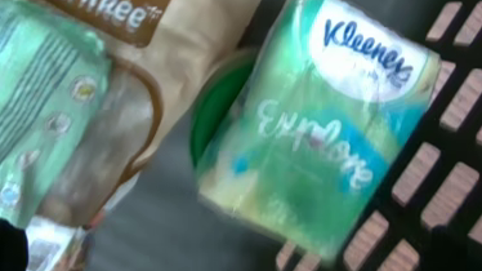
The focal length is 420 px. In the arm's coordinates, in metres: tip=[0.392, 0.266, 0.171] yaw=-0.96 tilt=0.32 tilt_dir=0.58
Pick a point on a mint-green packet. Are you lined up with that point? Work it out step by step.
Mint-green packet: at (329, 107)
Where the gripper would land: (216, 185)
Error right in the picture: about 0.034 m
Error up in the picture: about 0.025 m
Picture right, in the arm's axes = (cos(yaw), sin(yaw)) = (cos(-0.96), sin(-0.96)) = (0.574, -0.819)
Picture up, in the arm's axes = (-sin(yaw), cos(yaw)) = (0.819, 0.574)
Move = error right * picture right + error up * picture up = 0.034 * (0.574, -0.819) + 0.025 * (0.819, 0.574) = (0.040, -0.013) m
New position = tip + move = (0.392, 0.266) + (0.040, -0.013) = (0.432, 0.253) m
Distance to move = sqrt(0.040^2 + (-0.013)^2) = 0.042 m
Lined up (within 0.02 m)? 0.042 >= 0.02, so no
